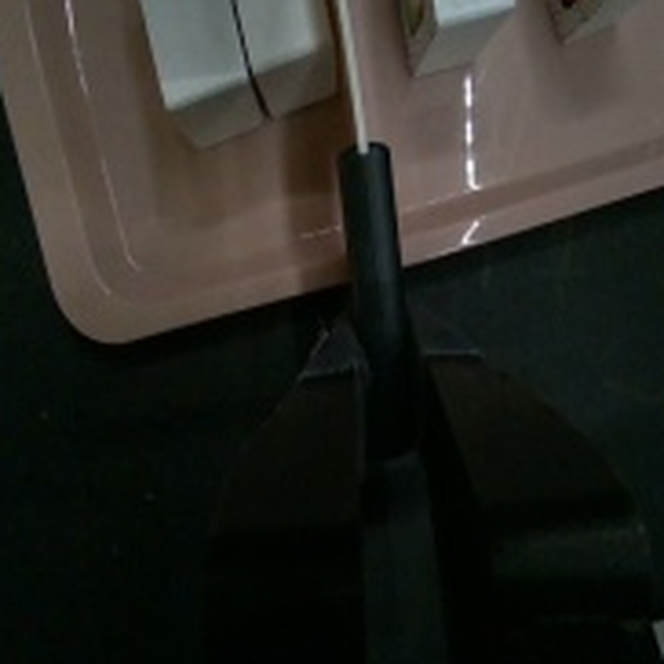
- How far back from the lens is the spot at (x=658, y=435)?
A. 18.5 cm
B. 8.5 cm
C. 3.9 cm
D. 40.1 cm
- A
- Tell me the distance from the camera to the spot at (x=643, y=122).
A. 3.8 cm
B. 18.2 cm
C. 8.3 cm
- B
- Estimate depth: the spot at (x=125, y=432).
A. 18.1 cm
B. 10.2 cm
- A
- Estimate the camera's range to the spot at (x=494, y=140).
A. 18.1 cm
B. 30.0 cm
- A
